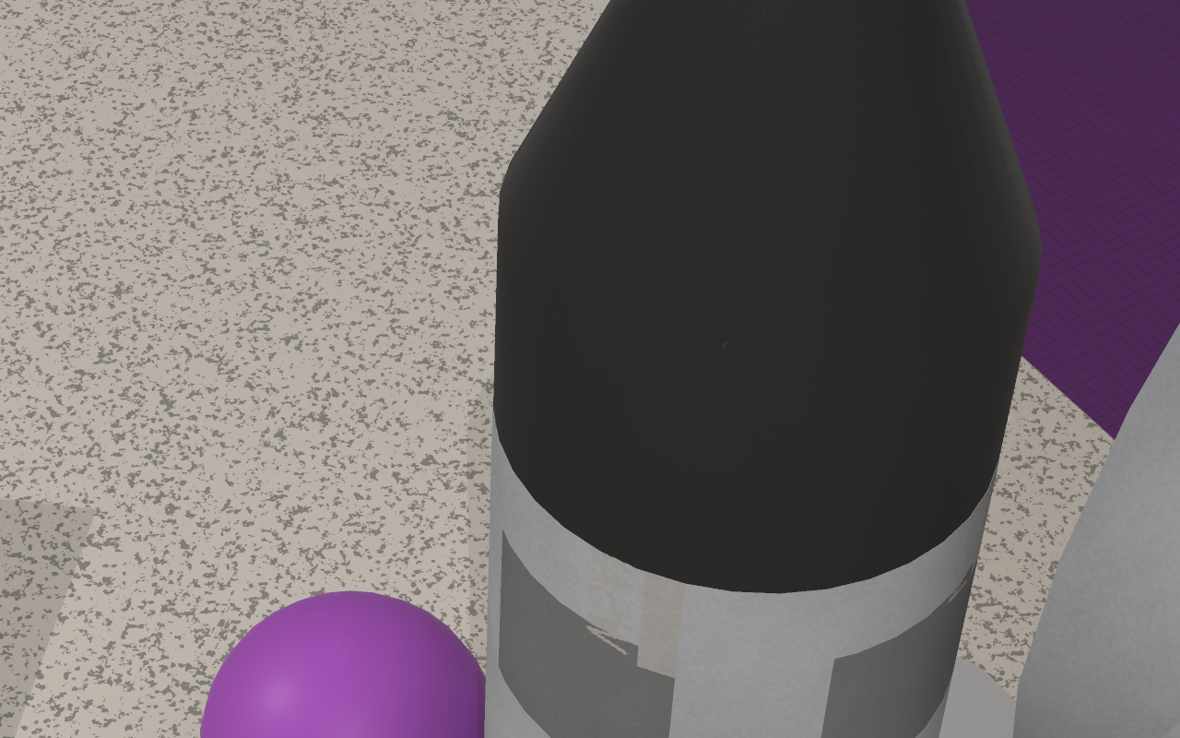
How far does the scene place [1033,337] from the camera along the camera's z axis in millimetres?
1906

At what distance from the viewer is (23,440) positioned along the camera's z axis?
0.574m

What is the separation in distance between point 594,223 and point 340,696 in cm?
15.6

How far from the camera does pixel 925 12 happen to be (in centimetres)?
31.2

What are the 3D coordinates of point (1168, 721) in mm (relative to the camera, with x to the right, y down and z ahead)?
(81, 50, 352)

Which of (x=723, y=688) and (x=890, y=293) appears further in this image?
(x=723, y=688)

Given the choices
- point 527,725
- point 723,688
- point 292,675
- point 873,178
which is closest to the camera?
point 873,178

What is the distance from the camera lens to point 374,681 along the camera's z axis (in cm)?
45.4

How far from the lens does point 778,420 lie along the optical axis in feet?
1.063

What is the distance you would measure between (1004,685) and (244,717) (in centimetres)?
17.0

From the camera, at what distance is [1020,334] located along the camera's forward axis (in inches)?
13.46

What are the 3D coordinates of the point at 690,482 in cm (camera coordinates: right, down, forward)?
(1.3, 1.5, 33.4)

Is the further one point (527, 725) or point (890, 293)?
point (527, 725)

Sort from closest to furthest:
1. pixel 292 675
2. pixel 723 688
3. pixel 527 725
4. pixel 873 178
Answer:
1. pixel 873 178
2. pixel 723 688
3. pixel 527 725
4. pixel 292 675

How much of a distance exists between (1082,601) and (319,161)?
344mm

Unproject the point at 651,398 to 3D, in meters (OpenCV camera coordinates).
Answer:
(0.008, 0.004, 0.327)

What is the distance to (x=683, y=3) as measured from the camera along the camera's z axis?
31.2 centimetres

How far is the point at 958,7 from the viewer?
1.049 ft

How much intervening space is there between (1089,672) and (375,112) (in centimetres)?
35.8

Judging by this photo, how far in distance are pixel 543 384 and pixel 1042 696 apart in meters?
0.088

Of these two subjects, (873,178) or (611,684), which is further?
(611,684)

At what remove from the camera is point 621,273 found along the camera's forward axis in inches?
12.73
